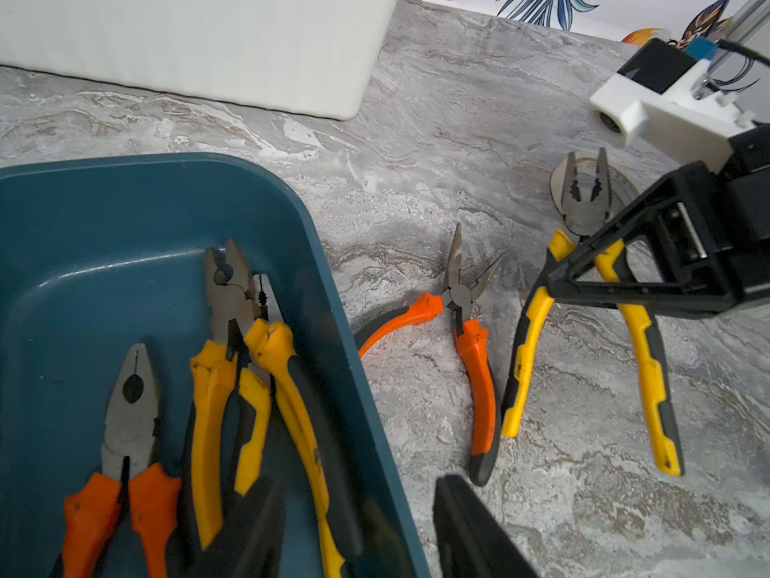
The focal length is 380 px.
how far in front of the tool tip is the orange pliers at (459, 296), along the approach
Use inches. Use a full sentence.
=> For the fingertips to be even with the orange pliers at (459, 296), the arm must advance 6.6in.
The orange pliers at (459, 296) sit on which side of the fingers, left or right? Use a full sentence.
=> In the photo, the orange pliers at (459, 296) are found to the right of the gripper.
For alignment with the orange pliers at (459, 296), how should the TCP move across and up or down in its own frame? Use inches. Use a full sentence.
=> In the gripper's own frame, pointing the fingers straight at the orange pliers at (459, 296) calls for a shift of 2.7in to the right and 1.3in down.
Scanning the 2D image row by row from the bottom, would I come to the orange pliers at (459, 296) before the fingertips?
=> No.
